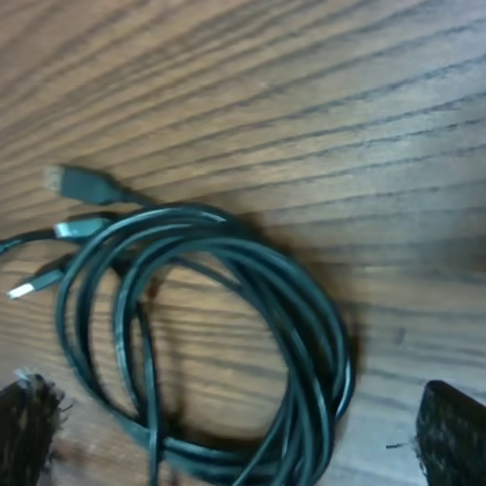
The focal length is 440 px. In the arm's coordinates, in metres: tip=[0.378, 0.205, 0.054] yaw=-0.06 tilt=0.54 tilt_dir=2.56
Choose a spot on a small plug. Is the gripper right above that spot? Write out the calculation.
Small plug: at (46, 277)
Going straight down, the gripper lands at: (318, 325)
Offset right in the image ≈ -0.135 m
Offset up in the image ≈ -0.003 m
Image right, in the arm's axes = (cos(yaw), sin(yaw)) = (cos(-0.06), sin(-0.06)) = (0.998, -0.060)
Image up, in the arm's axes = (-sin(yaw), cos(yaw)) = (0.060, 0.998)
Move = offset right × image right + offset up × image up = -0.135 × (0.998, -0.060) + (-0.003) × (0.060, 0.998) = (-0.135, 0.005) m
Goal = tip + move = (0.378, 0.205) + (-0.135, 0.005) = (0.243, 0.210) m
Distance to move = √((-0.135)² + 0.005²) = 0.135 m
Lined up (within 0.02 m)? 0.135 ≥ 0.02, so no
